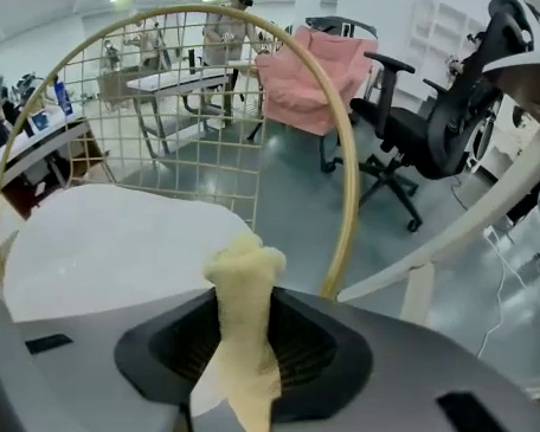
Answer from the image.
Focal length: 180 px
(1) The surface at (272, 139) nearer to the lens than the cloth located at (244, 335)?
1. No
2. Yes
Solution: 1
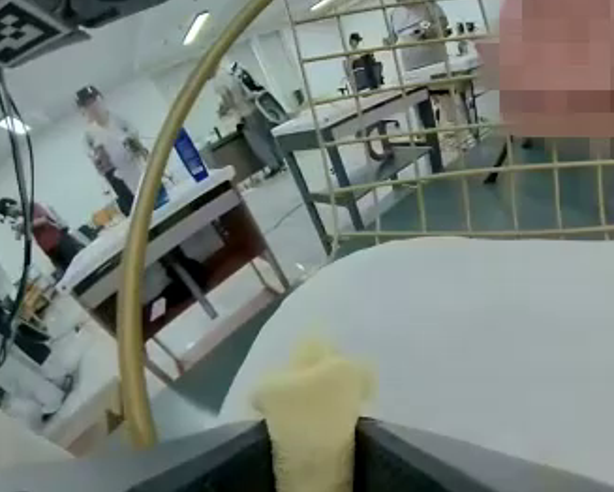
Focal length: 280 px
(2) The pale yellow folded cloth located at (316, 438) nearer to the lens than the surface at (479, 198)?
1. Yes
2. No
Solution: 1
